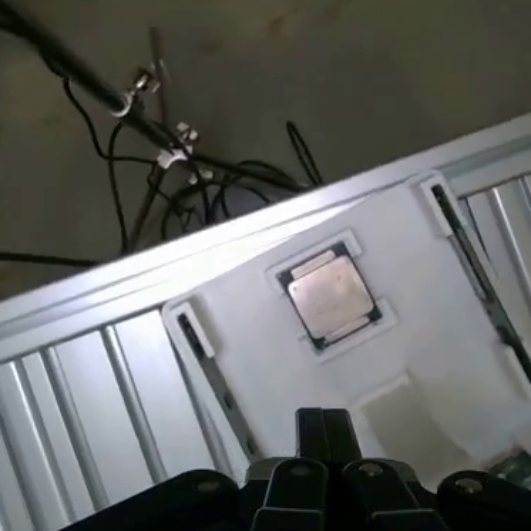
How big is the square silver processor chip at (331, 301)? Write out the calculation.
Actual size ≈ 5.0 cm
Edges: (310, 260), (349, 334)
Apparent size = √((349 − 310)² + (334 − 260)²) = 84 px
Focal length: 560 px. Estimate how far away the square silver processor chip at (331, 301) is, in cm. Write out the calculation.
Depth = focal length × actual size / apparent size = 560 × 5.0 / 84 = 33.3 cm
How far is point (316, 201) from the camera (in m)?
0.356
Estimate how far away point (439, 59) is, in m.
1.234
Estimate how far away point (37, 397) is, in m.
0.345
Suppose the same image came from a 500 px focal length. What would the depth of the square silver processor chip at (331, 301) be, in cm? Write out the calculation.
Depth = focal length × actual size / apparent size = 500 × 5.0 / 84 = 29.8 cm
